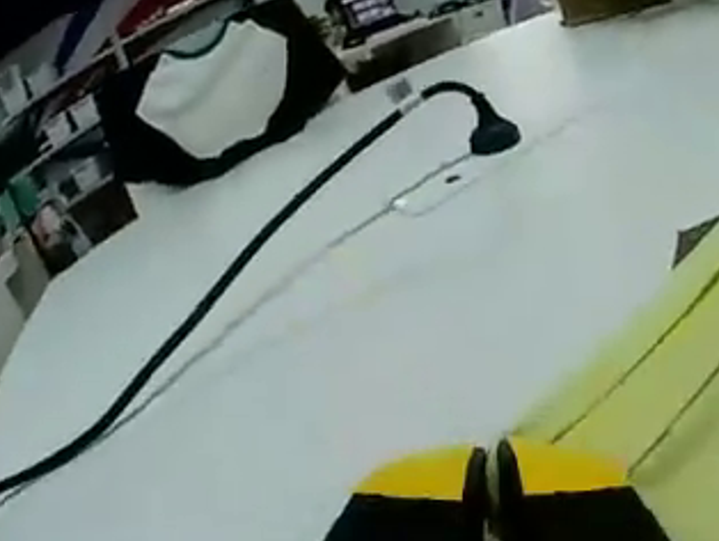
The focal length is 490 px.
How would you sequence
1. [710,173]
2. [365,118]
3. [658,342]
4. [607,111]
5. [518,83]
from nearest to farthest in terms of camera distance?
[658,342]
[710,173]
[607,111]
[518,83]
[365,118]

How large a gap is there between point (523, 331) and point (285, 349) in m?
0.117

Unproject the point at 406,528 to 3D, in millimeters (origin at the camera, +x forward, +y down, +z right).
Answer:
(77, 46, 5)

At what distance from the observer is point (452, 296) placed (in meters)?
0.206

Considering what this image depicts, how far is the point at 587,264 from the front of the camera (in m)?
0.180

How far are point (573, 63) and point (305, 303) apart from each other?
0.416m

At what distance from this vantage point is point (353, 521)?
0.264ft

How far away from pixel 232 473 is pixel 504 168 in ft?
0.778

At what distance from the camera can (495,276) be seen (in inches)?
7.98

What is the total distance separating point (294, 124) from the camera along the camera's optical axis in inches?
30.02

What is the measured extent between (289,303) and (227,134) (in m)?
0.628

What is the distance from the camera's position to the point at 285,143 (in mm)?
710

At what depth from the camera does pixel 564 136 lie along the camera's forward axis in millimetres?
297

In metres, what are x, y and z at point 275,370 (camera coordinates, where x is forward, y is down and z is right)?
(0.220, 0.046, -0.040)

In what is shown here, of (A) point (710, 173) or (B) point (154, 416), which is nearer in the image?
(A) point (710, 173)

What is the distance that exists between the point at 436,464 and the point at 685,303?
0.090 metres

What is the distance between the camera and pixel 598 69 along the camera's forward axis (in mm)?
407

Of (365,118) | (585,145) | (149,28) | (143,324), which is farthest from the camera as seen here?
(149,28)

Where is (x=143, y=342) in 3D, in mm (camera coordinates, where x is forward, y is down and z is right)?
(320, 53, -159)

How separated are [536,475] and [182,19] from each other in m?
5.043

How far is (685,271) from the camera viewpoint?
0.134 metres

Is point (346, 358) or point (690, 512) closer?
point (690, 512)

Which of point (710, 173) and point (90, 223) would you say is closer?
point (710, 173)
